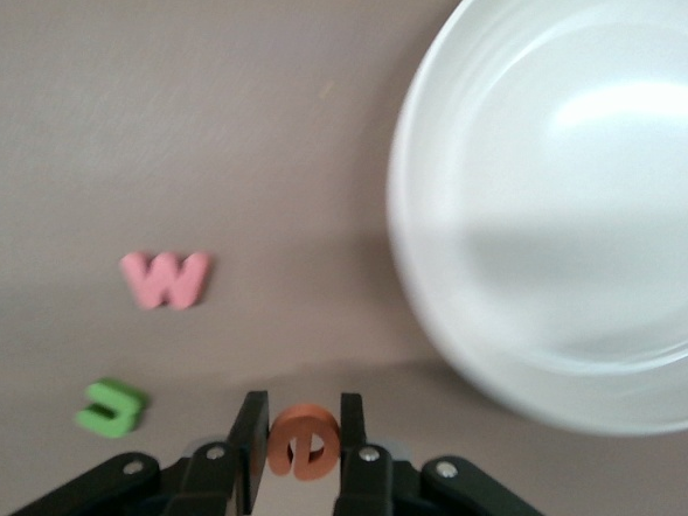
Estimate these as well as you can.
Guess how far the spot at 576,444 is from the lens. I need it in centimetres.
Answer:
That's 21.1 centimetres.
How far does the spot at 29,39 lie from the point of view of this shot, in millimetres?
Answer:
Roughly 185 millimetres.
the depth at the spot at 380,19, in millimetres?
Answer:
Depth: 183 millimetres.
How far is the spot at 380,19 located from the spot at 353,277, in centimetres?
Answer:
Roughly 10.7 centimetres.
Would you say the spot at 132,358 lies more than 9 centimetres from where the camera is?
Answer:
Yep.
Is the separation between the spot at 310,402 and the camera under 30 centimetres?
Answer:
Yep.
